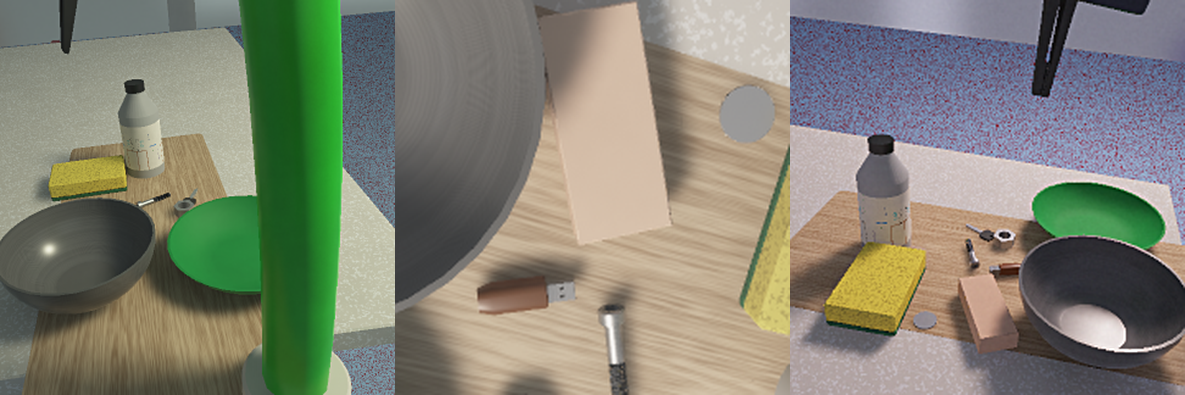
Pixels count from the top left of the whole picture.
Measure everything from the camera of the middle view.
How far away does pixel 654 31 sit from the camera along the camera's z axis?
32.7 centimetres

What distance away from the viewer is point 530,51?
0.267 metres

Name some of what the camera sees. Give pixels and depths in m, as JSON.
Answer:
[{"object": "coin", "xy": [746, 113], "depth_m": 0.338}, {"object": "bolt", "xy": [616, 357], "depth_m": 0.347}, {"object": "block", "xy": [604, 121], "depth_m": 0.310}, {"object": "plug", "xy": [522, 294], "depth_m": 0.331}]

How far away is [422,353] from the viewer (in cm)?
34.5

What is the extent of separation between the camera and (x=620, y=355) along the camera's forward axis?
34.7cm

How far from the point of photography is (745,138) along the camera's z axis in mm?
341
